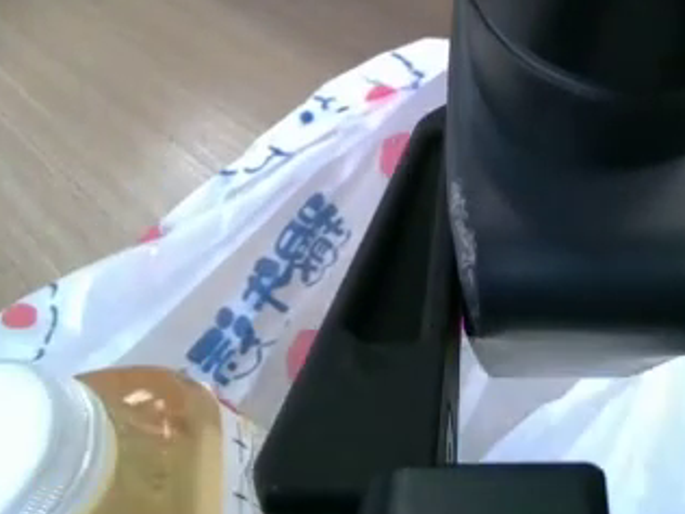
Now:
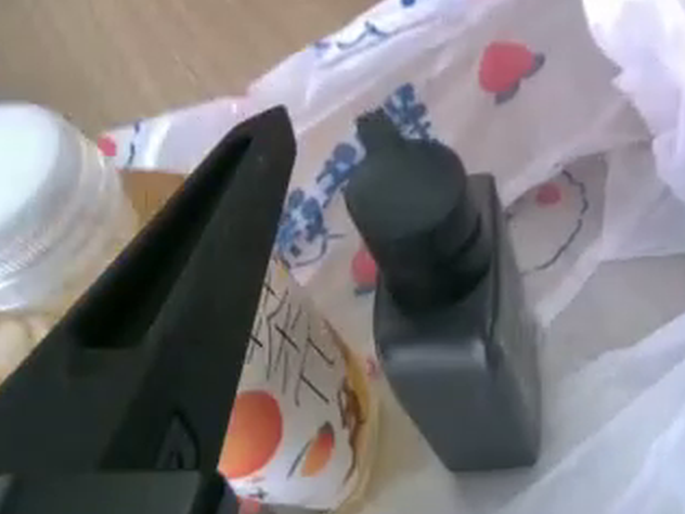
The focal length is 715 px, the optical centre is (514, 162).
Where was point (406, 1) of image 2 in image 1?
[305, 118]
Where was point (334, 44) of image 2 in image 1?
[241, 170]
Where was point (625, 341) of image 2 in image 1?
[554, 393]
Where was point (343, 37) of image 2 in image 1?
[249, 163]
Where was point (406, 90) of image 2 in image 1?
[316, 199]
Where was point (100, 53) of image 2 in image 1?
out of view
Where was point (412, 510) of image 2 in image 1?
out of view
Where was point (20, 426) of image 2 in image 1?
on the gripper
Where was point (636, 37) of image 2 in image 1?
hidden
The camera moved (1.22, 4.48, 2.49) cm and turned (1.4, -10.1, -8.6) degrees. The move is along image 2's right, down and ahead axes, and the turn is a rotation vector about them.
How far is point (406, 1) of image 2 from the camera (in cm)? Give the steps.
Match in image 1: (305, 118)
Lens distortion: small
Without the rotation = (305, 118) rotated by (-1.4, 10.1, 8.6) degrees = (443, 116)
Disparity in y = 116 − 1 = 115 px
Pixels from centre = 116 − 162 = -46 px
Depth = (focal length × move down − pixels from centre × move ahead) / disparity = (715 × 4.48 − (-46) × 2.49) / 115 = (3203.2 − (-114.54)) / 115 = 3317.74 / 115 = 28.8 cm
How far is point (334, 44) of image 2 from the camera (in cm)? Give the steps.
Match in image 1: (241, 170)
Lens distortion: small
Without the rotation = (241, 170) rotated by (-1.4, 10.1, 8.6) degrees = (378, 157)
Disparity in y = 157 − 44 = 113 px
Pixels from centre = 157 − 162 = -5 px
Depth = (focal length × move down − pixels from centre × move ahead) / disparity = (715 × 4.48 − (-5) × 2.49) / 113 = (3203.2 − (-12.45)) / 113 = 3215.65 / 113 = 28.5 cm
